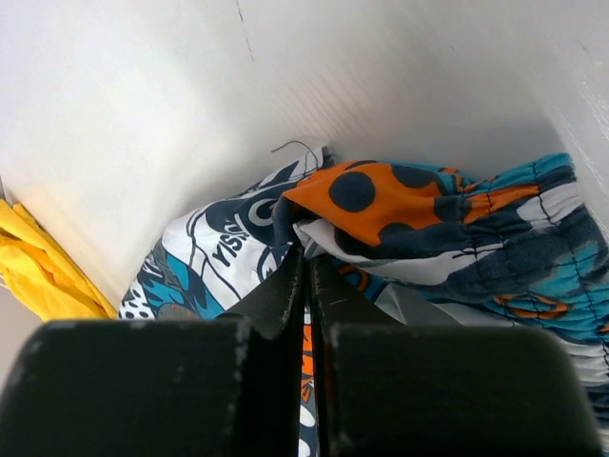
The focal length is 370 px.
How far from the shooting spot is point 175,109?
0.726 ft

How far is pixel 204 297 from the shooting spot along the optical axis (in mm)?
277

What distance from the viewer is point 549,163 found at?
115 mm

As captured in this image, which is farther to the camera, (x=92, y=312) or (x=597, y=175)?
(x=92, y=312)

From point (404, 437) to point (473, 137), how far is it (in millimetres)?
124

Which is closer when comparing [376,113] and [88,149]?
[376,113]

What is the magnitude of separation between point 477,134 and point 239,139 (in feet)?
0.394

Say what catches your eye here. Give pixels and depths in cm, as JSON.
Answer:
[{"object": "printed shorts", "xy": [400, 204], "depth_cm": 13.3}]

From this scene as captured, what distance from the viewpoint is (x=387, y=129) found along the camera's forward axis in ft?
0.488

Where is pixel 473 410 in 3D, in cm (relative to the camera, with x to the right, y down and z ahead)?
(1.4, 1.5, 3.1)

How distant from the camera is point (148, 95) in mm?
230

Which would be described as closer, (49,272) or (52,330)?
(52,330)

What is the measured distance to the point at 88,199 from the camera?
35.8cm

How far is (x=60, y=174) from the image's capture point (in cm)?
37.4

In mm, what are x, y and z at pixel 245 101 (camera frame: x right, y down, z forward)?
(-29, -68, 186)

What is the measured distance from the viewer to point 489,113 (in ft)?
0.409

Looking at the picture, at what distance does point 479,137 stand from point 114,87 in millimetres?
231

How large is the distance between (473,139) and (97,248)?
392 millimetres
